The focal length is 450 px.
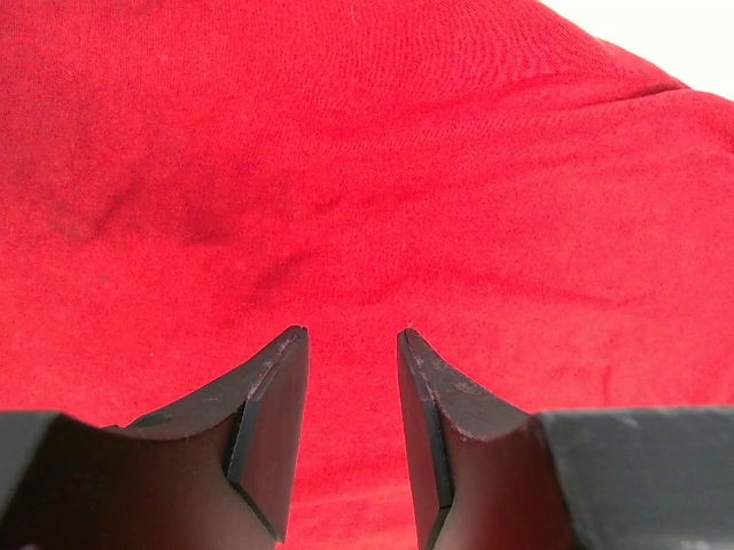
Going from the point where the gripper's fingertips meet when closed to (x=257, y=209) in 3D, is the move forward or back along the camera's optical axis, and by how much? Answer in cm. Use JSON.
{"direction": "forward", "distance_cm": 2.5}

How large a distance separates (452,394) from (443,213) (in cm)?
11.6

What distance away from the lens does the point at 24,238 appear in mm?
157

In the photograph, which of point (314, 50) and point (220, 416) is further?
point (314, 50)

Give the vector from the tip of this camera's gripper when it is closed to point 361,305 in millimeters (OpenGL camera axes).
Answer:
(2, 5, -56)

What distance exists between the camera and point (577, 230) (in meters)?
0.22

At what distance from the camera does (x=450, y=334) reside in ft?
0.74

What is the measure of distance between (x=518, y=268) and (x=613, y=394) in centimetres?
12.6

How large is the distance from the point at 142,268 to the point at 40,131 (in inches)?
2.19

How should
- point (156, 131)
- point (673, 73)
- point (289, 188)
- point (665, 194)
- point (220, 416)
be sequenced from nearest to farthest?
point (220, 416)
point (156, 131)
point (289, 188)
point (673, 73)
point (665, 194)

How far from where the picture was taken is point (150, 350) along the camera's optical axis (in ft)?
0.61

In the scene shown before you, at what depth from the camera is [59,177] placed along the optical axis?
151mm

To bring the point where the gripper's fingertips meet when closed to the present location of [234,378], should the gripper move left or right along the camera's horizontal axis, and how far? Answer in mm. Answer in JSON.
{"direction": "left", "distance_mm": 23}

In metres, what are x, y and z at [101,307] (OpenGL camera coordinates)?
(-0.105, -0.010, -0.174)

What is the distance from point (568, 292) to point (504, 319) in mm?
38

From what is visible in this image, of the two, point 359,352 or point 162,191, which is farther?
point 359,352

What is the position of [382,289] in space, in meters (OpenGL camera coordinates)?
(0.006, -0.004, -0.205)

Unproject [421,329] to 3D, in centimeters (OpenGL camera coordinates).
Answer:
(2.5, -2.3, -22.0)

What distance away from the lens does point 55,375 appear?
181mm

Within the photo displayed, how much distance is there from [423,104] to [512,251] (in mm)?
83

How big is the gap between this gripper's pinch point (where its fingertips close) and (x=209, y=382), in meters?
0.06

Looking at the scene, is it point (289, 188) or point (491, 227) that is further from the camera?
point (491, 227)

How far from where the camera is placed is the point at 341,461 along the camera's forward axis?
9.60 inches

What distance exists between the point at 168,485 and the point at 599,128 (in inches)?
8.30

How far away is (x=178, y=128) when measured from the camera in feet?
0.51

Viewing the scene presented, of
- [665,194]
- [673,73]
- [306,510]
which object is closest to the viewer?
[673,73]

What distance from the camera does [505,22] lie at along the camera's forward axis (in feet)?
0.55
